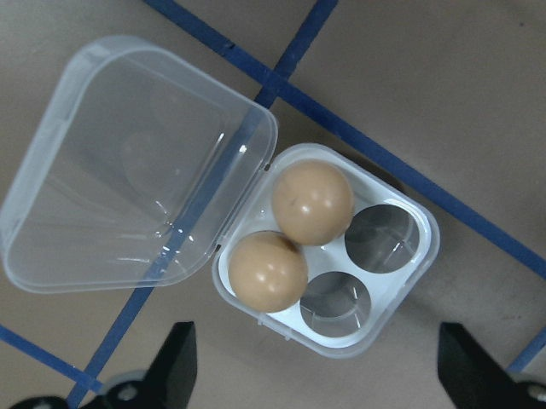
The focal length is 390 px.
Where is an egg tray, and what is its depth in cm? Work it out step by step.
Location: (363, 273)
Opposite edges: (244, 204), (400, 301)
Apparent size = sqrt((400 - 244)^2 + (301 - 204)^2) = 184 px
Real size: about 10.2 cm
Distance = focal length * real size / apparent size = 390 * 10.2 / 184 = 21.6 cm
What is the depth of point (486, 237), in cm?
24.6
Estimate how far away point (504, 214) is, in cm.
24.3
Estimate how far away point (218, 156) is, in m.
0.23
